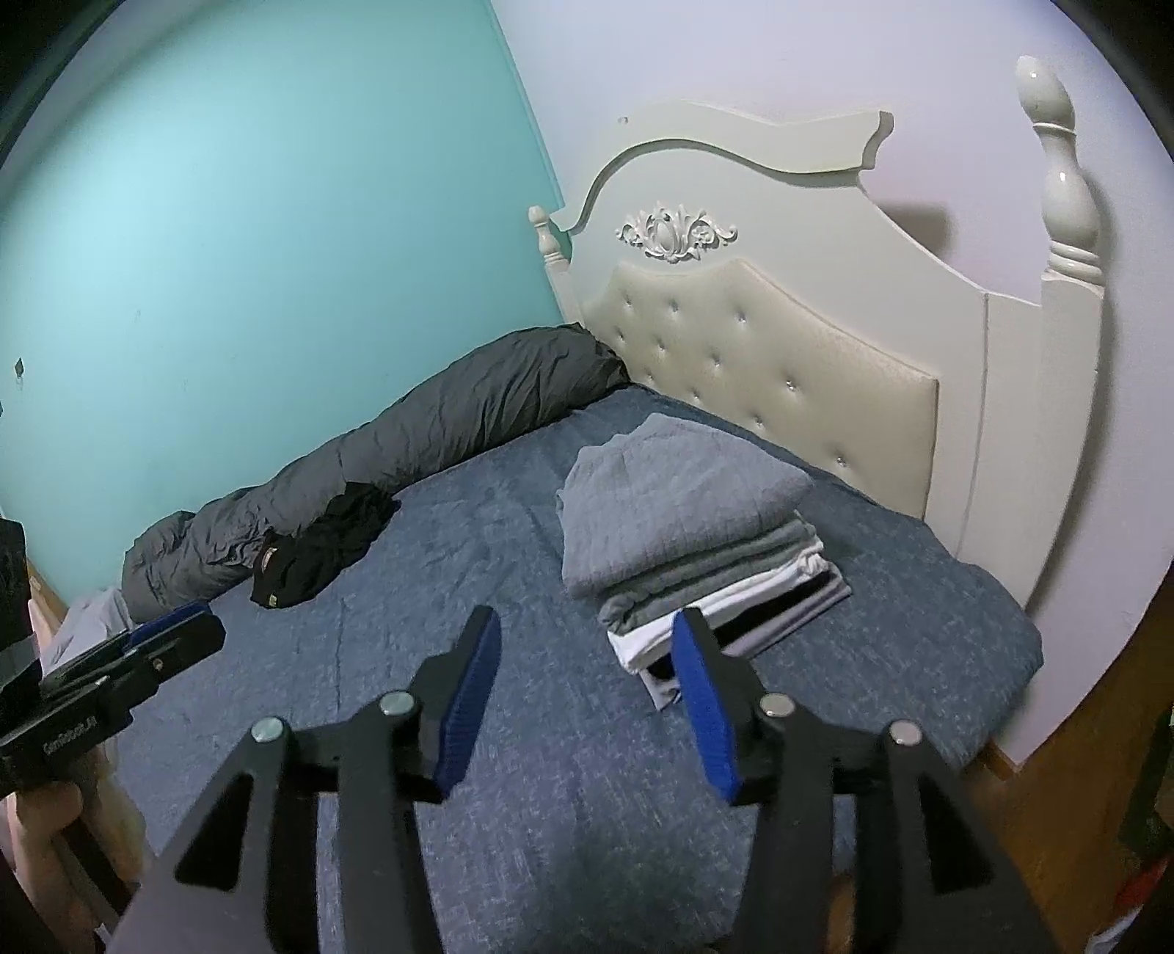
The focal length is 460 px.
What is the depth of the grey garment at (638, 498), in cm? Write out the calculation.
Actual span ≈ 22.7 cm
Endpoints: (562, 526), (766, 453)
Span in pixels = √((766 - 562)² + (526 - 453)²) = 217 px
Depth = focal length · actual span / span in pixels = 460 · 22.7 / 217 = 48.1 cm
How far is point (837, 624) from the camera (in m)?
0.437
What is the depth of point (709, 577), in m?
0.424
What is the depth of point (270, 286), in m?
1.057
